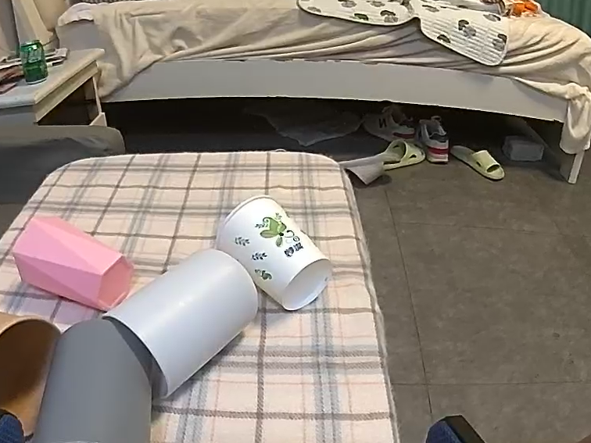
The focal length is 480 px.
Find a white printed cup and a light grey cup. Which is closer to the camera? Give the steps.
White printed cup: pixel (275, 252), depth ≈ 37.7 cm
Light grey cup: pixel (189, 319), depth ≈ 31.9 cm
Depths: 31.9 < 37.7
Answer: light grey cup
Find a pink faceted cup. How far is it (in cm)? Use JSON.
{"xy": [71, 262], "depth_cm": 38.8}
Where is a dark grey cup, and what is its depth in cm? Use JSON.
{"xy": [94, 410], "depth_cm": 25.4}
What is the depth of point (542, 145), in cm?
165.3
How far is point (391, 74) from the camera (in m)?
1.423
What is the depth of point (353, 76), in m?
1.450
